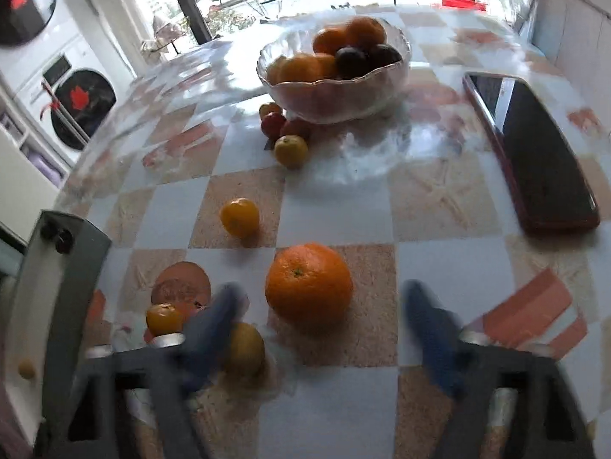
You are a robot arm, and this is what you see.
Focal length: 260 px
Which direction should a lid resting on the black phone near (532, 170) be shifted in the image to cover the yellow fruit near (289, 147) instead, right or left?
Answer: left
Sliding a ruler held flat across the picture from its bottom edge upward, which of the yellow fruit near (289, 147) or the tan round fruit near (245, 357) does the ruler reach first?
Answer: the tan round fruit
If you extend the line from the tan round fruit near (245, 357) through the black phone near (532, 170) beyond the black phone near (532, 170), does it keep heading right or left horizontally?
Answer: right
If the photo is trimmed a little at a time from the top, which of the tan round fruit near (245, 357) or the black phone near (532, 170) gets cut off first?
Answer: the black phone
